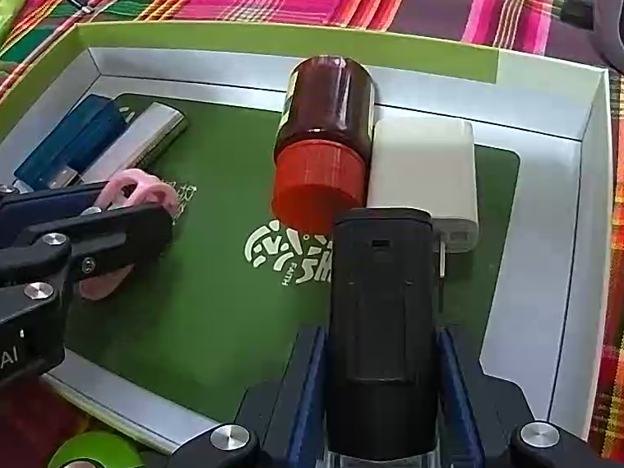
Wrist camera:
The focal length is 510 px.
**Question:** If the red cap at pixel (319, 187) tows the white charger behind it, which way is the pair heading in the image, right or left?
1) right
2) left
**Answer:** 2

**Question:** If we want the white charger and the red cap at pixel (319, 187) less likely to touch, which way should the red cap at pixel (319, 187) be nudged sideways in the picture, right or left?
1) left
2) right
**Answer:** 1

